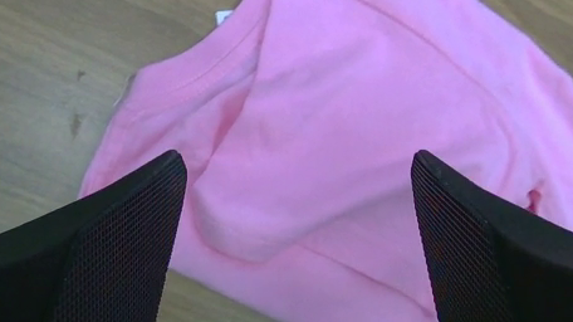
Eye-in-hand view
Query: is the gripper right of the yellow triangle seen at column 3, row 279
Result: no yellow triangle in view
Query: Need the left-right offset of the pink t-shirt seen at column 376, row 83 wrt the fingertips. Measure in cm. Leave out the unit. Use signs: + is right.
Result: +4.3
